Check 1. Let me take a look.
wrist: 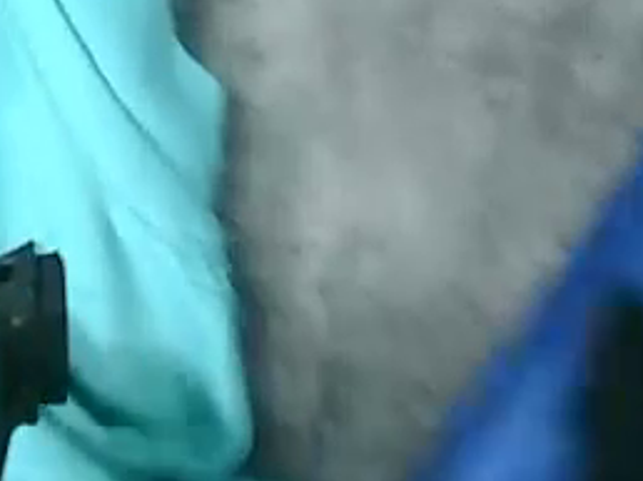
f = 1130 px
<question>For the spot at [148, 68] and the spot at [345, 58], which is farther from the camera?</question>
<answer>The spot at [345, 58].</answer>
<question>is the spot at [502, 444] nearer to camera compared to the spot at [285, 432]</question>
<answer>Yes.</answer>
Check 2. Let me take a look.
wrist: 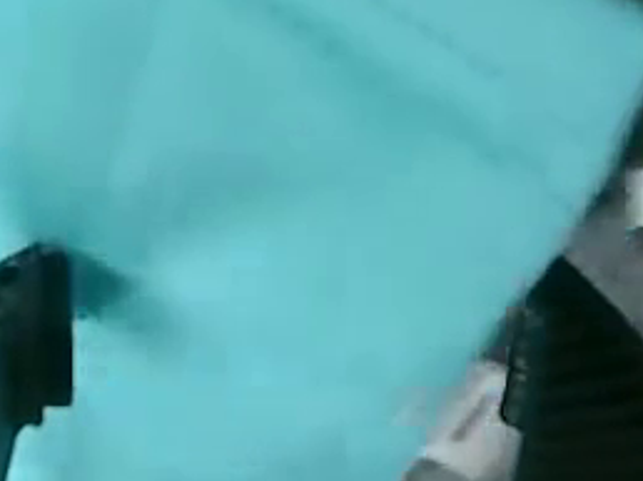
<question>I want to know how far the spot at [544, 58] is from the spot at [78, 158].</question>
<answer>5.1 cm.</answer>
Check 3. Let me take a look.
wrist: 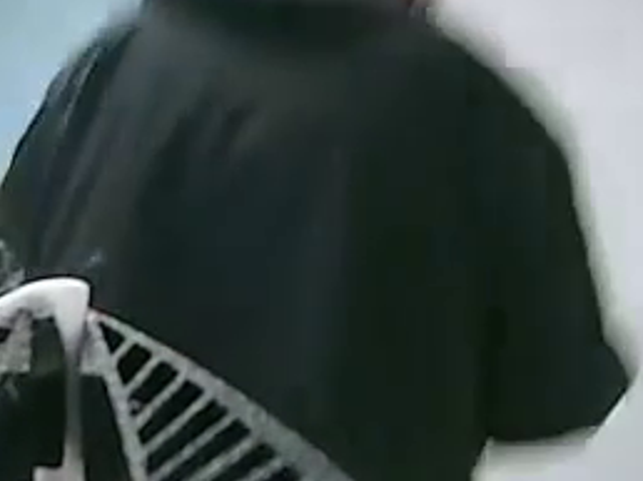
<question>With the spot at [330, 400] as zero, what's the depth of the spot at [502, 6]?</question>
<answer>108.2 cm.</answer>
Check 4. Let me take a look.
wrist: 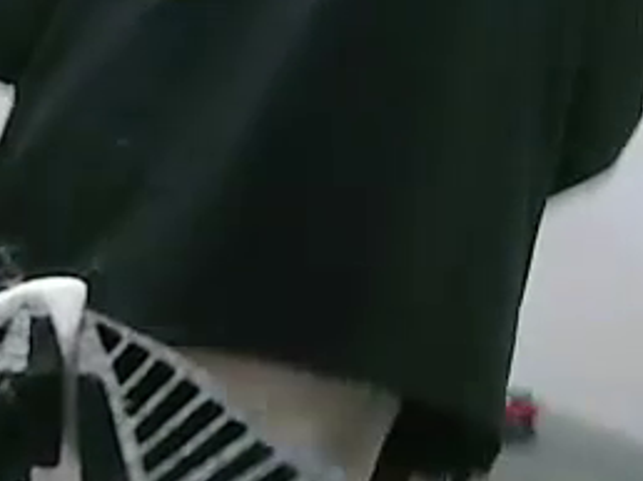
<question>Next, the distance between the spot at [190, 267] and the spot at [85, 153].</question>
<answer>9.8 cm.</answer>
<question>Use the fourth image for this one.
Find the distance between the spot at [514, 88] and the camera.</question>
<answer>71.5 cm.</answer>
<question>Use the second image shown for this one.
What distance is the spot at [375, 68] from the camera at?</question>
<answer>12.0 cm.</answer>
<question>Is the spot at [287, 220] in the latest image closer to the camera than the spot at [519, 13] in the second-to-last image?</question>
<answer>Yes.</answer>
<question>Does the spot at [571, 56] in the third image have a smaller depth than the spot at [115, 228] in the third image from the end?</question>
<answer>No.</answer>
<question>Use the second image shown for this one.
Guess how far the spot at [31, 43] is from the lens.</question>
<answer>11.9 cm.</answer>
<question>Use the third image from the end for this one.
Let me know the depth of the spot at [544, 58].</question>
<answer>11.7 cm.</answer>
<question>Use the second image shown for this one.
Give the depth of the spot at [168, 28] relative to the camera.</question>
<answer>11.9 cm.</answer>
